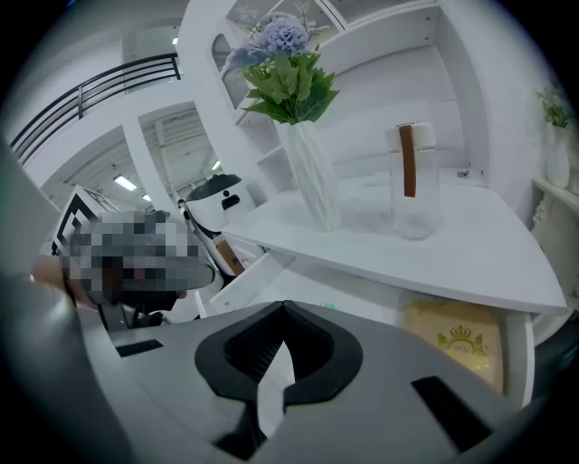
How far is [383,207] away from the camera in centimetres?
28.3

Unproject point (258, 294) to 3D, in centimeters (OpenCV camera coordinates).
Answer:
(-8.5, 17.7, 36.6)

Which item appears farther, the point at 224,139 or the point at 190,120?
the point at 190,120

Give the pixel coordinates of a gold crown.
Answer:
[464, 333]

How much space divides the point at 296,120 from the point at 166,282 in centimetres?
28.6

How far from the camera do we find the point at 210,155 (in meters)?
3.635

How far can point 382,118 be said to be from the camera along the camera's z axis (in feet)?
1.337

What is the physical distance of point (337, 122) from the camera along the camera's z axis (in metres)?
0.539

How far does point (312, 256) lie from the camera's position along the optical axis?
9.24 inches

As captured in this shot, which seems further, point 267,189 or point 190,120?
point 190,120

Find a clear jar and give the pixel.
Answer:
(412, 180)

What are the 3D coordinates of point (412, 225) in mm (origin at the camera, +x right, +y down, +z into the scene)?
(178, -10, 155)

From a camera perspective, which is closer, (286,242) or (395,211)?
(395,211)

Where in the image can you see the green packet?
[330, 306]

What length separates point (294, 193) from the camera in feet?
2.440

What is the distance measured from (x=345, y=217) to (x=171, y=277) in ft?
1.064

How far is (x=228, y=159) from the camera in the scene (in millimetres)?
1361

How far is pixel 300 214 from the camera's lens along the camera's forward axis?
425mm

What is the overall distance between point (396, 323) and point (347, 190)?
0.436m

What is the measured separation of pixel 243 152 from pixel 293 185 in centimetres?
61.9
